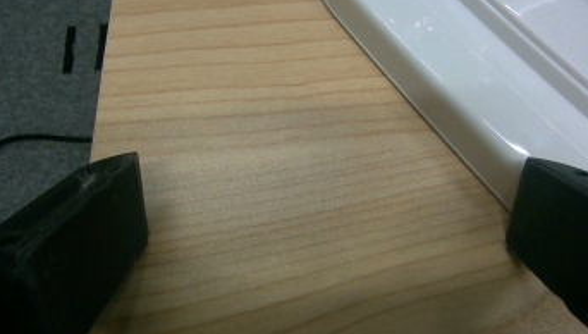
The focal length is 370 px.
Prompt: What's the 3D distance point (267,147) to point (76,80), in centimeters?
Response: 85.3

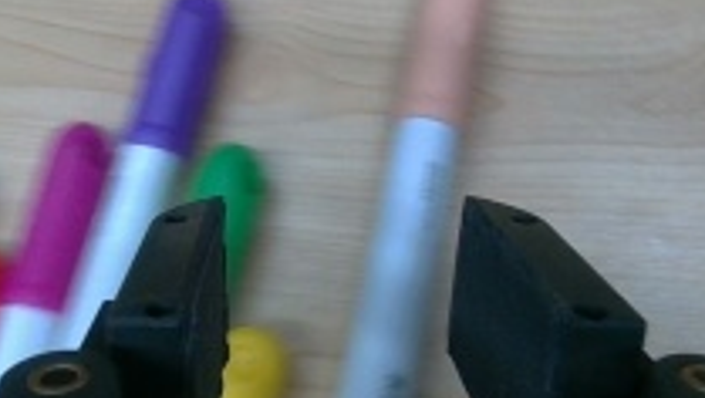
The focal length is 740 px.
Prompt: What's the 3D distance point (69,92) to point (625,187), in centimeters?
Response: 14.0

